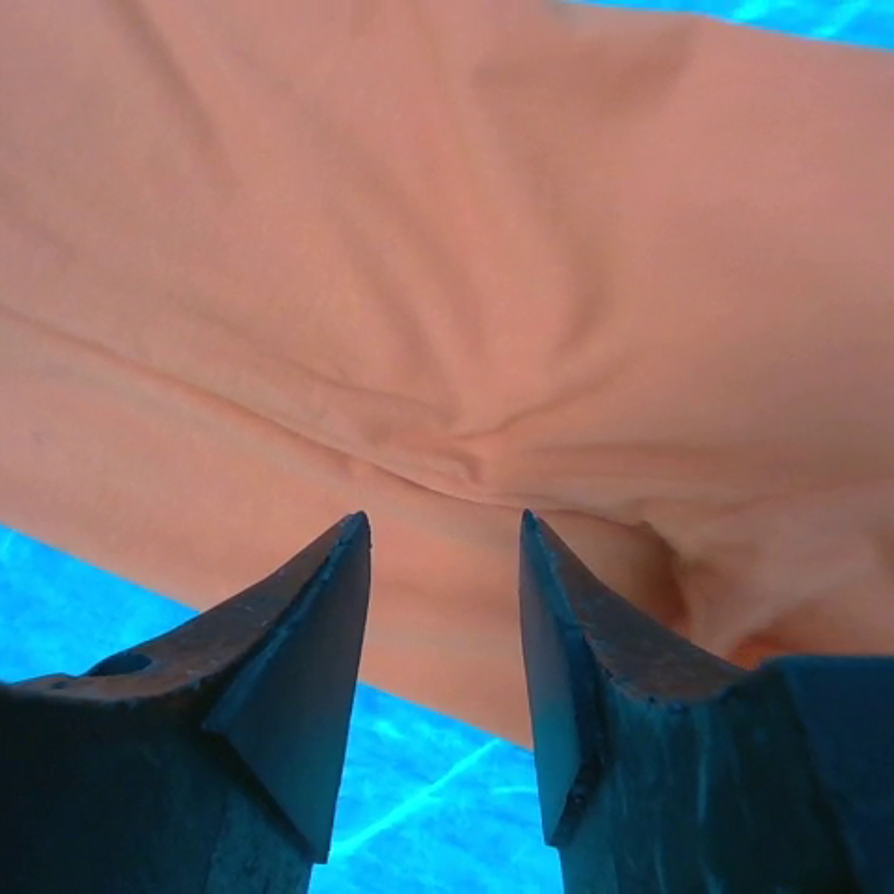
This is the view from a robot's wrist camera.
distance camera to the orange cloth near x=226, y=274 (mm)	208
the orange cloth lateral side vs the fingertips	left
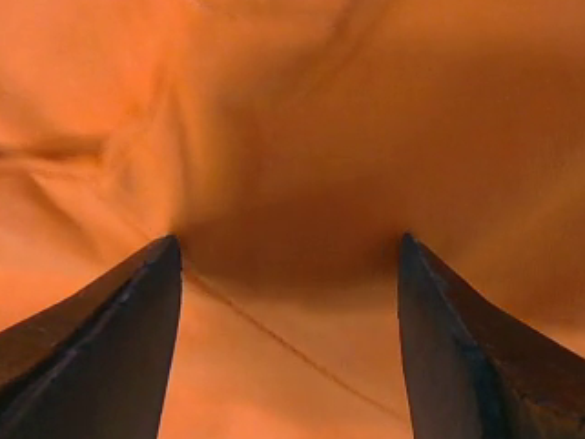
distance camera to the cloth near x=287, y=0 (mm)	128
